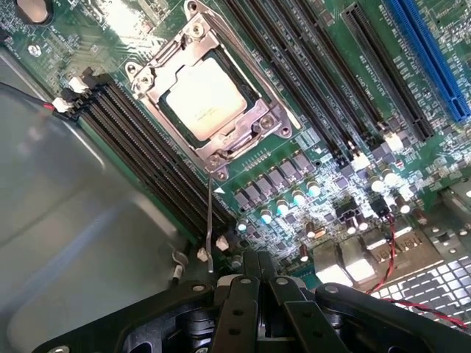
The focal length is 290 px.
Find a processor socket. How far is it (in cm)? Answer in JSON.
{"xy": [196, 87], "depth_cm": 18.5}
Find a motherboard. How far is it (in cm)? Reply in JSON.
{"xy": [319, 113], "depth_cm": 18.6}
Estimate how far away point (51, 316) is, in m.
0.14
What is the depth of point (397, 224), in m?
0.20
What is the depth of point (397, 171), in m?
0.20
